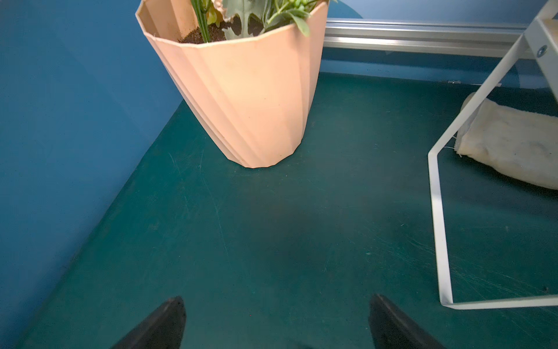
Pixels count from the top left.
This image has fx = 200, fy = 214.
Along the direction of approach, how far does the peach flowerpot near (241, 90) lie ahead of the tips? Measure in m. 0.130
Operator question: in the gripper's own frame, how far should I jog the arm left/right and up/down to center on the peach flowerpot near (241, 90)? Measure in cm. 3.1 to the left, then 7.9 up
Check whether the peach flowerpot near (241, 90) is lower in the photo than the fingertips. no
